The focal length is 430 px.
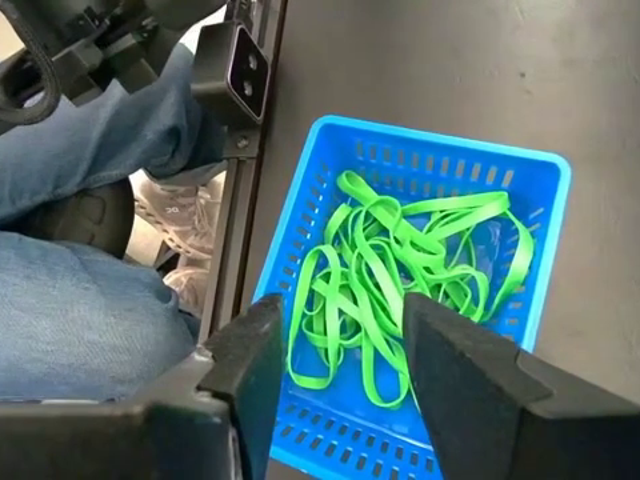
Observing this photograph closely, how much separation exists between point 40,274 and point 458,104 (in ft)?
1.546

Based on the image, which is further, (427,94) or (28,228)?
(28,228)

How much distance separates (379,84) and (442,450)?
231 millimetres

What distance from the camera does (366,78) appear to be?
0.273 meters

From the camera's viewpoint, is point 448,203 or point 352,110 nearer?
point 448,203

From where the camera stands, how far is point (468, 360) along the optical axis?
0.071 meters

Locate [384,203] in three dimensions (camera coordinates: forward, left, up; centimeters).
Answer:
(23.5, -3.4, 2.0)

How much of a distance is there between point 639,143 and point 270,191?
7.94 inches

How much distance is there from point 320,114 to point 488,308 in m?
0.153

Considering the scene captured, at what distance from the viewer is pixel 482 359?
0.230ft

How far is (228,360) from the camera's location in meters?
0.069

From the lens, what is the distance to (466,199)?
0.219 metres

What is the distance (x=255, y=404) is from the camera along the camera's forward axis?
67mm

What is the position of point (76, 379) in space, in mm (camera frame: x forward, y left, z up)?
(456, 266, -153)

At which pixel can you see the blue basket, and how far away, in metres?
(276,268), 0.203 metres

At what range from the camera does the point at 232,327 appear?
0.271ft

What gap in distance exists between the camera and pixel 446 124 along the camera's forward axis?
25.5 centimetres

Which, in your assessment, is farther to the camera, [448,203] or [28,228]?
[28,228]
